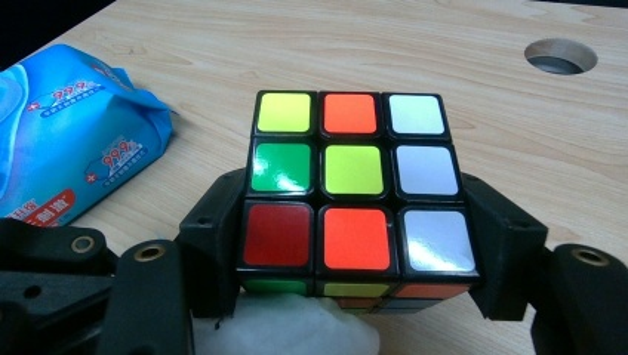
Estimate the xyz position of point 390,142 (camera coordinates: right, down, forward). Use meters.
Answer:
(0.019, -0.008, 0.079)

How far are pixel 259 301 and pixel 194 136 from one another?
21.8 cm

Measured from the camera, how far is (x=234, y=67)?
31.6 centimetres

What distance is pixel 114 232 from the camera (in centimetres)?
21.7

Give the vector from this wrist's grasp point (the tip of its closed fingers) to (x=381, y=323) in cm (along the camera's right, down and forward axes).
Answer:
(2.5, 6.7, 4.9)

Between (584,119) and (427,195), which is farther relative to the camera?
(584,119)

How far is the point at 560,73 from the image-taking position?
265 millimetres

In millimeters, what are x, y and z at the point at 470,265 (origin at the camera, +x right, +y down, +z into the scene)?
(32, 18, 65)

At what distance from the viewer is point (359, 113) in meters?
0.08

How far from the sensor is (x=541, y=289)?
2.42 inches

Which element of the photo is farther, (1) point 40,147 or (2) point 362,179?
(1) point 40,147

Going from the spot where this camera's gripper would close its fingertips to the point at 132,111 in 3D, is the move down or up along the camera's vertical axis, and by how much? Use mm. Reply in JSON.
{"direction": "up", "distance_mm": 53}

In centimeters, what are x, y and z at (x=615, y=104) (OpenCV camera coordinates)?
(20.9, -5.0, 22.2)

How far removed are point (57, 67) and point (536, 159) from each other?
33.6cm

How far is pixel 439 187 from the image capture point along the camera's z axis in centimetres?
7.3

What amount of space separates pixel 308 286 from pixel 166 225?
177mm

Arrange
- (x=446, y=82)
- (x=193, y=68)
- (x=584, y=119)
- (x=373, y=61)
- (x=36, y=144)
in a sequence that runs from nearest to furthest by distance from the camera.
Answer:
(x=36, y=144) < (x=584, y=119) < (x=446, y=82) < (x=373, y=61) < (x=193, y=68)

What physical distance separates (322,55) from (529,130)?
0.19 m

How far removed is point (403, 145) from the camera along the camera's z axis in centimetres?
7.8

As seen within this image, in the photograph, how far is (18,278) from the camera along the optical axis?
0.240 feet

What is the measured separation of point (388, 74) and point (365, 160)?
0.733 ft

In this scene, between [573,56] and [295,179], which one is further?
[573,56]

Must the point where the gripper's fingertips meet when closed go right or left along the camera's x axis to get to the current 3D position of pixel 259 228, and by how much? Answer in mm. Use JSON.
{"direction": "left", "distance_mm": 20}

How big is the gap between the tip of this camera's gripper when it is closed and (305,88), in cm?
19.0

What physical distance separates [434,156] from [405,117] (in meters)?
0.01

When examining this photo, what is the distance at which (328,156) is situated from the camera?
0.250ft

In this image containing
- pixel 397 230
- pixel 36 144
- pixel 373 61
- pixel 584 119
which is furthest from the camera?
pixel 373 61
